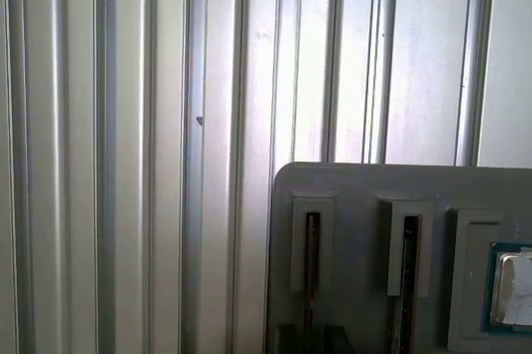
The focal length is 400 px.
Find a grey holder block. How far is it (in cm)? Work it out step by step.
Position in the image: (476, 225)
Edge pixels: (473, 352), (476, 210)
Size in pixels = sqrt((476 - 473)^2 + (352 - 210)^2) = 142 px
Actual size: about 5.8 cm
Depth = focal length * actual size / size in pixels = 400 * 5.8 / 142 = 16.3 cm
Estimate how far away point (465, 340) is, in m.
0.159
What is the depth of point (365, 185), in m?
0.163
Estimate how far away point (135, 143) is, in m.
0.175
